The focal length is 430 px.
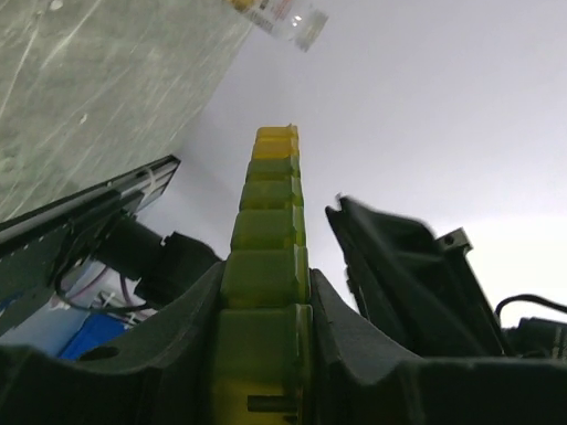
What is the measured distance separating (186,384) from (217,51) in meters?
0.512

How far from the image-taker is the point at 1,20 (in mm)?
164

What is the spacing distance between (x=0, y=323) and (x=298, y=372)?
36.7cm

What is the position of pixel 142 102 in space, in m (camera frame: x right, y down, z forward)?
(-0.123, -0.096, 0.379)

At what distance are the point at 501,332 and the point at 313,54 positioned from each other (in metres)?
0.599

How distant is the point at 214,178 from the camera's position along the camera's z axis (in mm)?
774

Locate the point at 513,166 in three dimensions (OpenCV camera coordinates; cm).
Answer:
(41.4, -8.4, 77.2)

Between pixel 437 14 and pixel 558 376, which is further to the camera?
pixel 437 14

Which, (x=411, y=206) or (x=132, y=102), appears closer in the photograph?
(x=132, y=102)

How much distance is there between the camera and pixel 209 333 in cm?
10.0

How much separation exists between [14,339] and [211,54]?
0.379 meters

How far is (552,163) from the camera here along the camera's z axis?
0.771 meters

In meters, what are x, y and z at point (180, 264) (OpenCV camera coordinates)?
(-0.114, 0.058, 0.479)

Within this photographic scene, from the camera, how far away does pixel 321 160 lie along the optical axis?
0.767 metres

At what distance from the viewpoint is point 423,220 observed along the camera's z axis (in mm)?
795

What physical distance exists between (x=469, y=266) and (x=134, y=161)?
0.365 meters

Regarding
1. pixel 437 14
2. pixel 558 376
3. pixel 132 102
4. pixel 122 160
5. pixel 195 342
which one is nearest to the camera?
pixel 558 376

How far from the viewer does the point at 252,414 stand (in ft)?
0.289

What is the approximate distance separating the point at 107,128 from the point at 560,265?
2.772 ft

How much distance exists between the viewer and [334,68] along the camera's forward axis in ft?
2.390

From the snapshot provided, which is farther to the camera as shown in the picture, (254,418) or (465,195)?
(465,195)

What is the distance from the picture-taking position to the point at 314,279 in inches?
4.82

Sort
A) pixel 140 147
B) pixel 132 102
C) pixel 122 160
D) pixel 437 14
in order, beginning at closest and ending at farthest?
pixel 132 102, pixel 122 160, pixel 140 147, pixel 437 14
